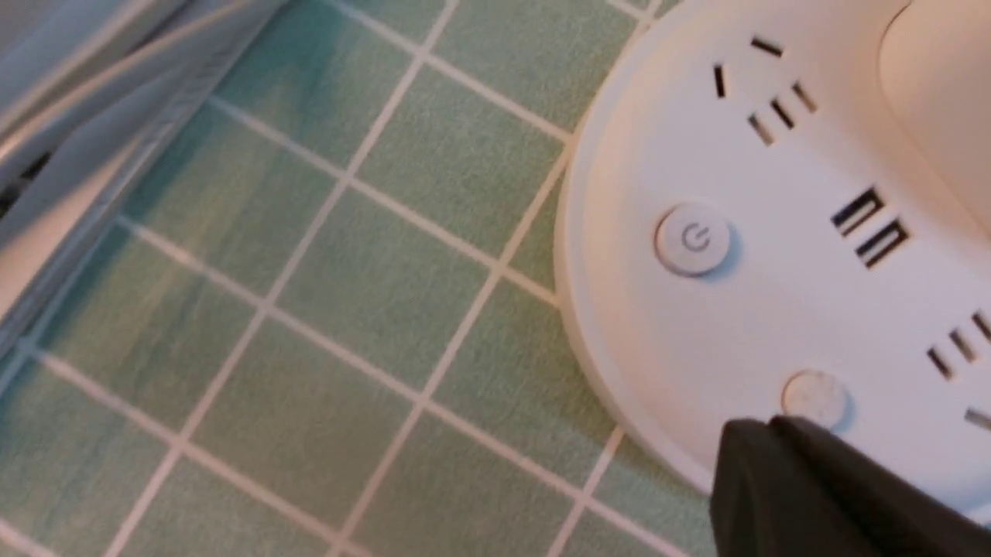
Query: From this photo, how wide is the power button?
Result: 0.015 metres.
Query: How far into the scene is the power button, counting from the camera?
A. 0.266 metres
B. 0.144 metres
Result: B
